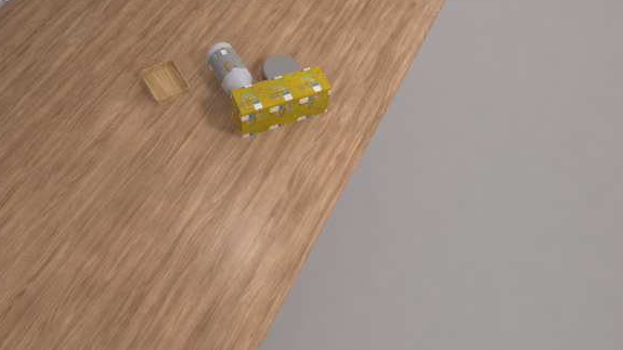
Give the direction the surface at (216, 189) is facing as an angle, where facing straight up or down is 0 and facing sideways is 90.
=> About 0°
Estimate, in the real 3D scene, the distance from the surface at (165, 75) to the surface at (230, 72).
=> About 17 cm
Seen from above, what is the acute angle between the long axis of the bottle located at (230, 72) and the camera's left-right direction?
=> About 58°
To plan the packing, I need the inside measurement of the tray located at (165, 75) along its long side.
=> About 9 cm
